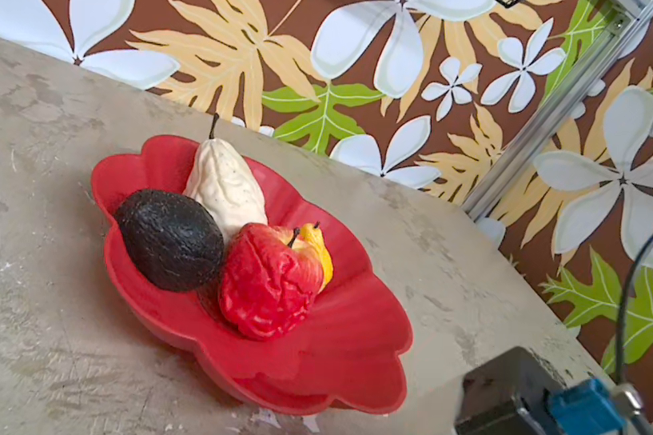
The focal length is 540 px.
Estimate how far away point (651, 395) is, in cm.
72.0
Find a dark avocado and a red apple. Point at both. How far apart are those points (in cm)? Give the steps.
Dark avocado: at (176, 245), depth ≈ 34.7 cm
Red apple: at (272, 274), depth ≈ 35.4 cm
Difference across the image ≈ 6.5 cm
Depth difference = 35.4 - 34.7 = 0.7 cm
Total distance = sqrt(difference across the image^2 + depth difference^2) = sqrt(6.5^2 + 0.7^2) = 6.5 cm
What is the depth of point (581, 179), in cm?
85.9
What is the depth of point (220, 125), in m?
0.647
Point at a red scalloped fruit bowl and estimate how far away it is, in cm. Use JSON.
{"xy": [330, 365], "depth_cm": 39.3}
